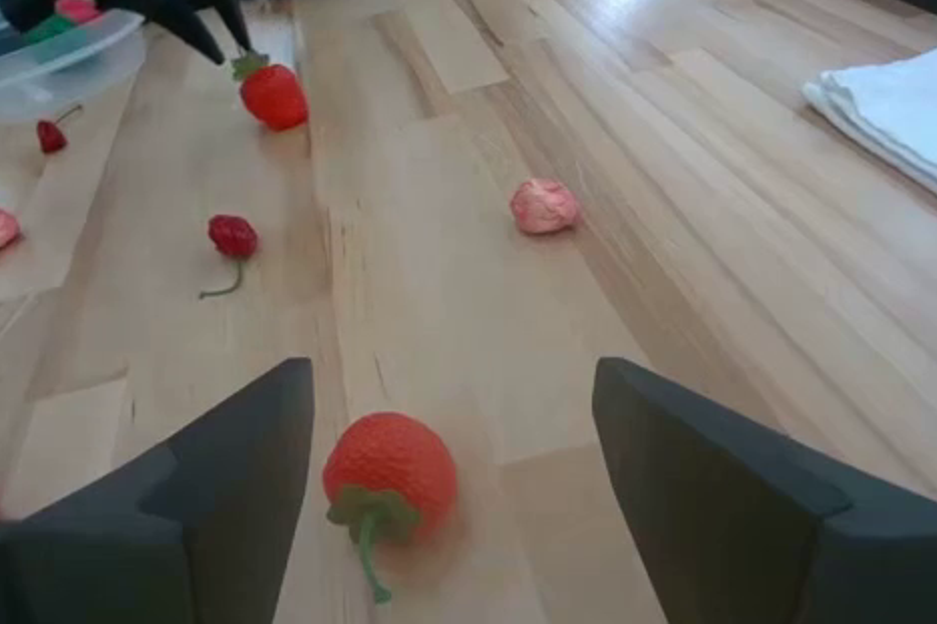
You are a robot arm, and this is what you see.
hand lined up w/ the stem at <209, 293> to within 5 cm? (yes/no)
No.
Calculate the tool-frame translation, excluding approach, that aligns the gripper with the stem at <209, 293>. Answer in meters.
Left: 0.102 m, then down: 0.065 m.
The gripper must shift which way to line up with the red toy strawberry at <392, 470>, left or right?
Left.
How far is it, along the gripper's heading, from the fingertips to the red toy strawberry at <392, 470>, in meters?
0.058 m.
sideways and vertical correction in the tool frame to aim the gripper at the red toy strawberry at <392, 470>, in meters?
Left: 0.013 m, then down: 0.064 m.
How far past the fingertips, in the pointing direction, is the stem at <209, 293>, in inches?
7.5 in.
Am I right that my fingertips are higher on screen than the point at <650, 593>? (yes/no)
Yes.
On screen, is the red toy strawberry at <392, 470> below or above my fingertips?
Below.
